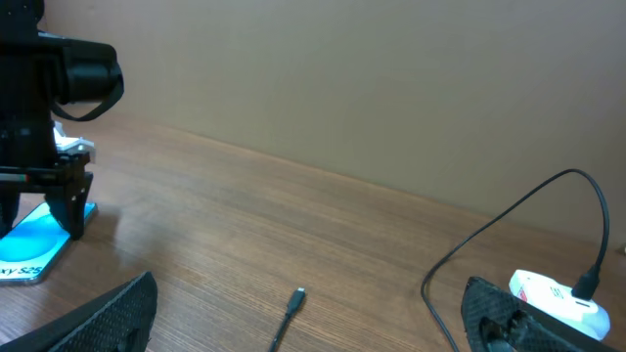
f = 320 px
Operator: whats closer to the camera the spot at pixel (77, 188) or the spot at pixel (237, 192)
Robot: The spot at pixel (77, 188).
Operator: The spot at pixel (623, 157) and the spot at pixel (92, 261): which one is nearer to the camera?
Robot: The spot at pixel (92, 261).
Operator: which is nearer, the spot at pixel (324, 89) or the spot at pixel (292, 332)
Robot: The spot at pixel (292, 332).
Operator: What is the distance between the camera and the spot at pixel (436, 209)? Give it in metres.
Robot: 0.568m.
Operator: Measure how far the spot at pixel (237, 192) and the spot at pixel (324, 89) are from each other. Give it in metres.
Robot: 0.257m.
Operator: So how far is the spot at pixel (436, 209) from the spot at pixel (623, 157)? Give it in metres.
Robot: 0.280m.
